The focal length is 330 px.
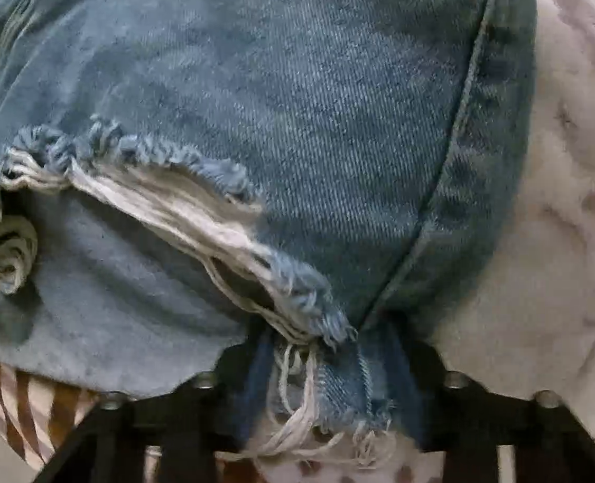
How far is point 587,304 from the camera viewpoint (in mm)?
137

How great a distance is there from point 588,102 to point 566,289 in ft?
0.395

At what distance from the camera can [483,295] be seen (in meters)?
0.145

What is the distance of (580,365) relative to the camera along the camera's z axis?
140 millimetres

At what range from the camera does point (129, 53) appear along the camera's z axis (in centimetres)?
13.9

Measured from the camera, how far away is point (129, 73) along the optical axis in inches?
5.50

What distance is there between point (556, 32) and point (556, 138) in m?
0.078

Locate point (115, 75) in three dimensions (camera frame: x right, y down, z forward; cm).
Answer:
(-10.3, -9.0, 14.2)

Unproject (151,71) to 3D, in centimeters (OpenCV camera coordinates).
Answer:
(-7.6, -8.4, 13.6)

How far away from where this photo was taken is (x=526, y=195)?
13.9 centimetres

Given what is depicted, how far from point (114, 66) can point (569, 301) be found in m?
0.295

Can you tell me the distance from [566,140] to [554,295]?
3.60 inches

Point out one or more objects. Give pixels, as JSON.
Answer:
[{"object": "jeans", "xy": [272, 86]}]

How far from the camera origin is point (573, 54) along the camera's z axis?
0.407 feet

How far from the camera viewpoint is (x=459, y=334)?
0.147 metres
